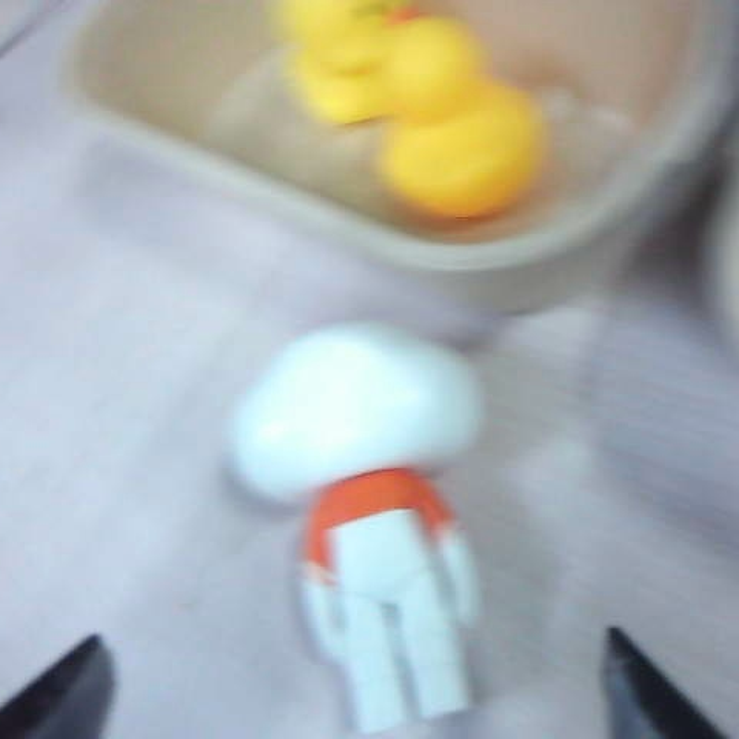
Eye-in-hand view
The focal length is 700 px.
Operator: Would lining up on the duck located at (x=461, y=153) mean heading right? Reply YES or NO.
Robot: YES
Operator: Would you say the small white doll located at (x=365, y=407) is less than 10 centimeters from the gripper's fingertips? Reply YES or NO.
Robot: YES
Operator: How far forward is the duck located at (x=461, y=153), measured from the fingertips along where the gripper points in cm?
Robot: 13.1
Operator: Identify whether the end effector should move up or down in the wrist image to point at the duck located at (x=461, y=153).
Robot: up
